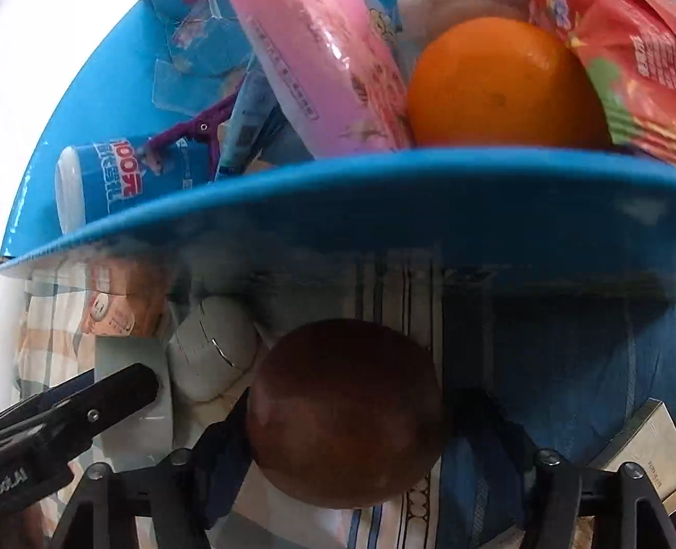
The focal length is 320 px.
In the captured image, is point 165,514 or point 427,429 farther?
point 427,429

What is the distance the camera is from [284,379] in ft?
0.282

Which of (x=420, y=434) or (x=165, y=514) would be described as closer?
(x=165, y=514)

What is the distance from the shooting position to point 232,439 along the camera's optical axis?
3.25 inches

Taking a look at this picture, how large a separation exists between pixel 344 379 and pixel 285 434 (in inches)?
0.95

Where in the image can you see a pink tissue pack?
[314, 56]

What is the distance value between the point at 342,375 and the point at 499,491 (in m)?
0.056

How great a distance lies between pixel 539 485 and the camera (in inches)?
2.08

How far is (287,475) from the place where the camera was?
79 millimetres

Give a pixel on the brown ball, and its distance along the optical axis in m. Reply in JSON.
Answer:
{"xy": [346, 412], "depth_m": 0.078}

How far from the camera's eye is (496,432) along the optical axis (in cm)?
7.5

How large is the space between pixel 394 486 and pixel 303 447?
0.029 metres

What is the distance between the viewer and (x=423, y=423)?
82mm

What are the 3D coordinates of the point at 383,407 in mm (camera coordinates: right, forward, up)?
(12, 78, -35)

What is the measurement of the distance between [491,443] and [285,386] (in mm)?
62

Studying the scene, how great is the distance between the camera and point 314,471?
0.250ft

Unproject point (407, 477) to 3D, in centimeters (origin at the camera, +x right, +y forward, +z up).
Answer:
(1.9, 7.7, -5.9)

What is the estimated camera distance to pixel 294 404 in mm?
82
